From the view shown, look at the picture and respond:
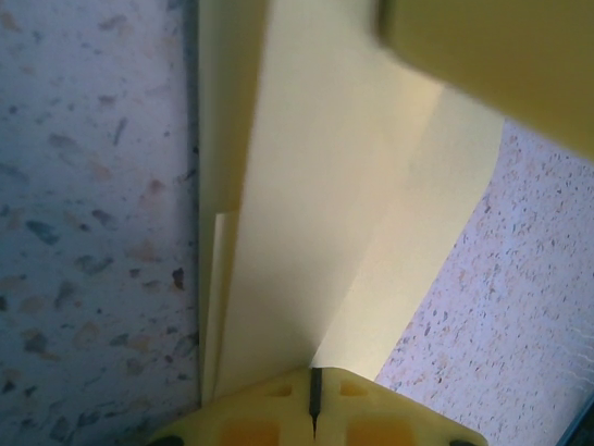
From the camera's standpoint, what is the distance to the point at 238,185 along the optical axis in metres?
0.067

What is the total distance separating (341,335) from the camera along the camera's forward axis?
3.84 inches

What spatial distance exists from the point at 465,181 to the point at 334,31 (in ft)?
0.224

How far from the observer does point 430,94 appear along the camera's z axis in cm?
9.4

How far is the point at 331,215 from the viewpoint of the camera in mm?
83

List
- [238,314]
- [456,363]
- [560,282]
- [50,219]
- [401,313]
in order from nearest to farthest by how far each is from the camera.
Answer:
[50,219] → [238,314] → [401,313] → [456,363] → [560,282]

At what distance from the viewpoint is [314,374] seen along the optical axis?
0.083 meters

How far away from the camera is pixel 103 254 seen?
58 mm

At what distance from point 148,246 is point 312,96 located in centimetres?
3.5

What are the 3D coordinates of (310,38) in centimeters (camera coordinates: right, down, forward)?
(0.2, -2.8, 6.6)

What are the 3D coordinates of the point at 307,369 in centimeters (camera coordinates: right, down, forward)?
(0.2, 3.0, 8.7)

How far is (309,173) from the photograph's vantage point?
7.6 centimetres

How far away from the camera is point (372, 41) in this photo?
7.1cm

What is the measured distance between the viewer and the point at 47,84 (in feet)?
0.161

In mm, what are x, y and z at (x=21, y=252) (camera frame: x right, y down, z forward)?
(-33, 4, 51)

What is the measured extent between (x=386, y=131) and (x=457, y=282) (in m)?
0.066

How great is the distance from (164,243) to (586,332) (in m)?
0.326

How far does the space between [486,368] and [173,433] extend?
0.476 feet

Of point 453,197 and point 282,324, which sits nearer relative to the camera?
point 282,324

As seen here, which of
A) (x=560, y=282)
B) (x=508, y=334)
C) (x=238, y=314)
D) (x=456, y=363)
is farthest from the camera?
(x=560, y=282)

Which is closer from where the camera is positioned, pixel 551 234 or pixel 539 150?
pixel 539 150

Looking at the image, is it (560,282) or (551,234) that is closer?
(551,234)
